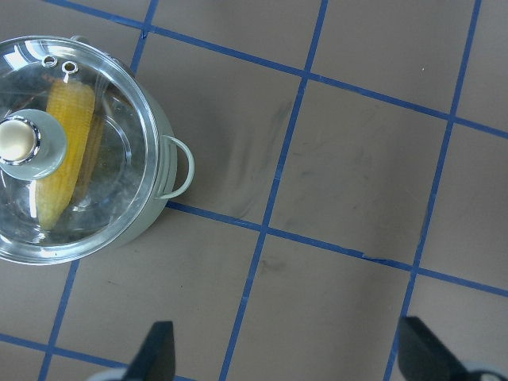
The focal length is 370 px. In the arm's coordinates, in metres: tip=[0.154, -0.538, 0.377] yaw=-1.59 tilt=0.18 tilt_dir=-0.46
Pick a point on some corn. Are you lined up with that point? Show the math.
Corn: at (71, 101)
Going straight down, the gripper lands at: (245, 249)
Error right in the picture ≈ -0.206 m
Error up in the picture ≈ 0.183 m
Picture right, in the arm's axes = (cos(yaw), sin(yaw)) = (cos(-1.59), sin(-1.59)) = (-0.019, -1.000)
Picture up, in the arm's axes = (-sin(yaw), cos(yaw)) = (1.000, -0.019)
Move = error right × picture right + error up × picture up = -0.206 × (-0.019, -1.000) + 0.183 × (1.000, -0.019) = (0.187, 0.203) m
Target = tip + move = (0.154, -0.538) + (0.187, 0.203) = (0.341, -0.335) m
Distance to move = √(0.187² + 0.203²) = 0.276 m
Lined up (within 0.02 m)? 0.276 ≥ 0.02, so no
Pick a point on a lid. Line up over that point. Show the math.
Lid: at (80, 138)
Going straight down, the gripper lands at: (245, 249)
Error right in the picture ≈ -0.198 m
Error up in the picture ≈ 0.141 m
Picture right, in the arm's axes = (cos(yaw), sin(yaw)) = (cos(-1.59), sin(-1.59)) = (-0.019, -1.000)
Picture up, in the arm's axes = (-sin(yaw), cos(yaw)) = (1.000, -0.019)
Move = error right × picture right + error up × picture up = -0.198 × (-0.019, -1.000) + 0.141 × (1.000, -0.019) = (0.145, 0.195) m
Target = tip + move = (0.154, -0.538) + (0.145, 0.195) = (0.299, -0.343) m
Distance to move = √(0.145² + 0.195²) = 0.243 m
Lined up before moving (within 0.02 m)? 0.243 ≥ 0.02, so no
